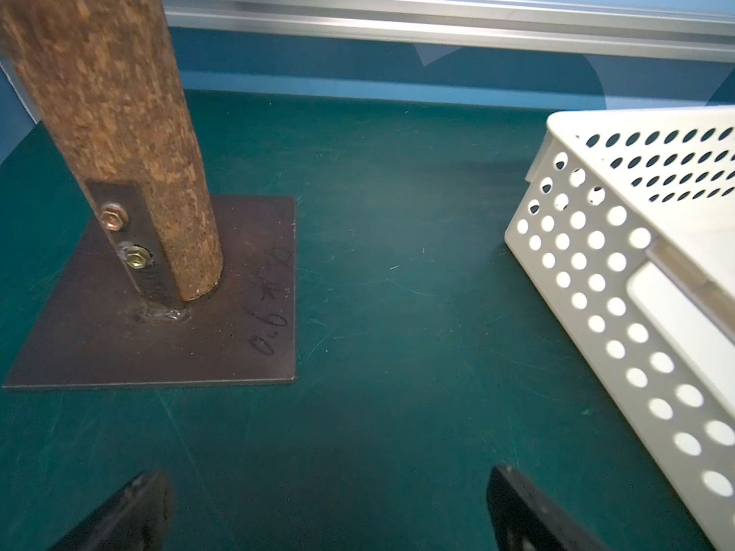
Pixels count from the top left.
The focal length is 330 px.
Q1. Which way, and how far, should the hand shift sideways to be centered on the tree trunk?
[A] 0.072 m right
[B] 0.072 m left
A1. [B]

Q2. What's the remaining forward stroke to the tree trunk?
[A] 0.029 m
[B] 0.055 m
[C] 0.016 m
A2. [B]

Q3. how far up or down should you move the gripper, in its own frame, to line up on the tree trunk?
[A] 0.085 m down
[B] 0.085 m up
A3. [B]

